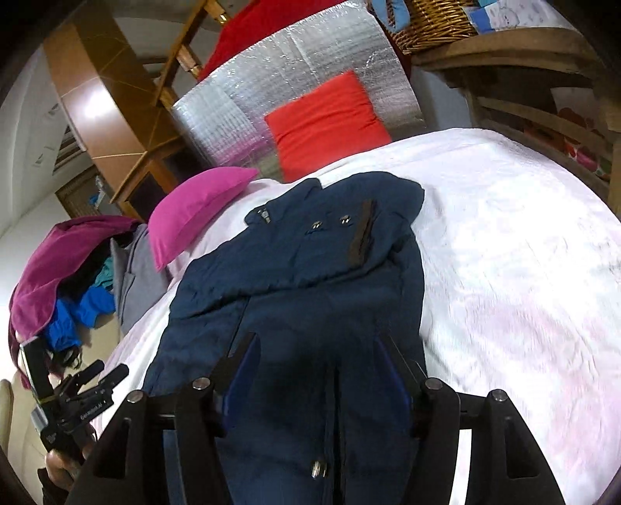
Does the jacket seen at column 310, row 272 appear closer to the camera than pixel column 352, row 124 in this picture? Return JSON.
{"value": true}

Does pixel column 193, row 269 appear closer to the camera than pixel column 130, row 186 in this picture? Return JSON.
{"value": true}

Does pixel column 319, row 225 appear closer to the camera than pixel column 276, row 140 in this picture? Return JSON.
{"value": true}

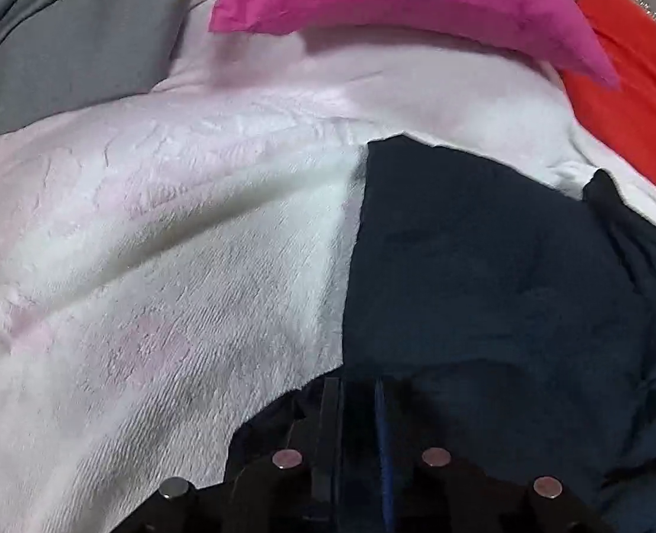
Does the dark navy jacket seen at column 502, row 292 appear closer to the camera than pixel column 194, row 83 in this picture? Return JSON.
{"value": true}

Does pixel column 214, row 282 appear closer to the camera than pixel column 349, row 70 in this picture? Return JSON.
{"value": true}

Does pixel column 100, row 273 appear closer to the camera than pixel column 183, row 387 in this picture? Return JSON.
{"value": false}

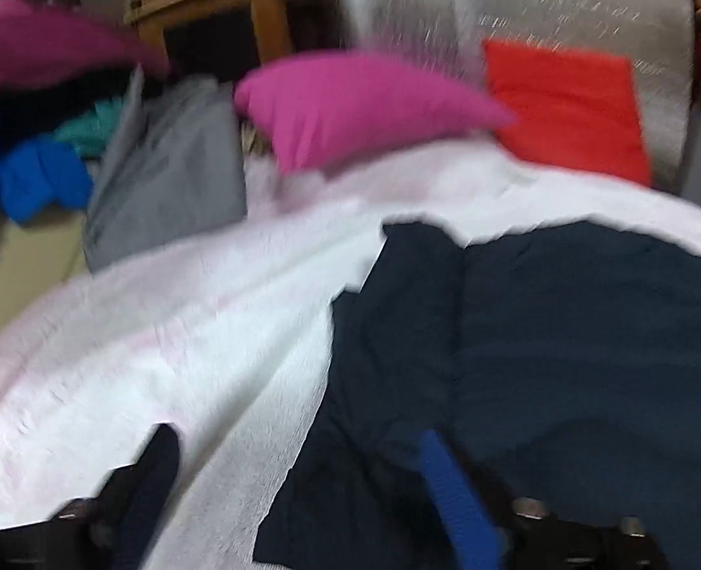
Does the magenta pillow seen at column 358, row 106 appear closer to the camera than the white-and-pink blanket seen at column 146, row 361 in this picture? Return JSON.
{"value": false}

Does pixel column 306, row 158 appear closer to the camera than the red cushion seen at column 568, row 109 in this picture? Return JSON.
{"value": true}

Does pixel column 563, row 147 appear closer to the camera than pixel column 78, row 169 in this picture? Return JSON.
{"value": false}

